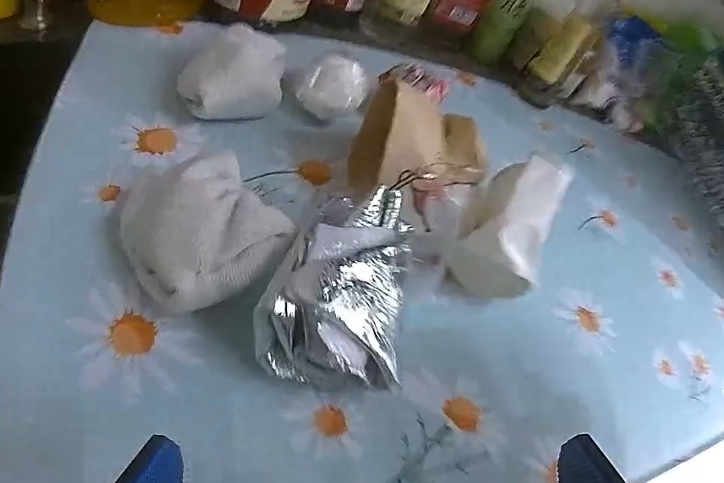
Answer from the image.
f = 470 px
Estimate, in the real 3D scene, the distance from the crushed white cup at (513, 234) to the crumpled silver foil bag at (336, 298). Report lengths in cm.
about 12.0 cm
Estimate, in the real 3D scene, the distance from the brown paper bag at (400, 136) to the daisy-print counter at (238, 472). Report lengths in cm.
about 19.0 cm
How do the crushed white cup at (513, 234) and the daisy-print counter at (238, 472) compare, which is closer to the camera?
the daisy-print counter
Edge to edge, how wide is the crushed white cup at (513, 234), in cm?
about 5.3 cm
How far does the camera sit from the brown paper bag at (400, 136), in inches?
about 9.6 in
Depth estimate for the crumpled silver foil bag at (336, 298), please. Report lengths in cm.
about 18.3 cm
